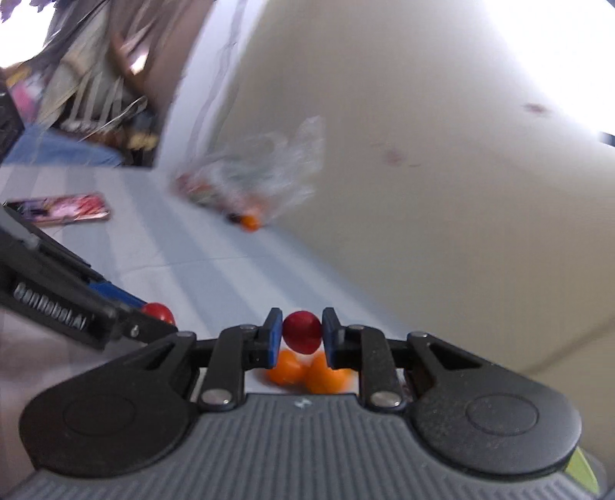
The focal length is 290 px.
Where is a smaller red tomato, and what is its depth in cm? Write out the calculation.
Location: (303, 332)
Endpoints: (302, 310), (302, 354)
Apparent size = 354 - 310 = 44 px
Physical size: about 2.1 cm
Distance = focal length * physical size / apparent size = 290 * 2.1 / 44 = 13.8 cm
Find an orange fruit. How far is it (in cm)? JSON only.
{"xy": [250, 222], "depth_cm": 50.3}
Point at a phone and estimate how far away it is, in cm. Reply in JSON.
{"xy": [61, 208], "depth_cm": 27.9}
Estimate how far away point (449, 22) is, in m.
0.339
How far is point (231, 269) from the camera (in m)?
0.351
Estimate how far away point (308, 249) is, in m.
0.548
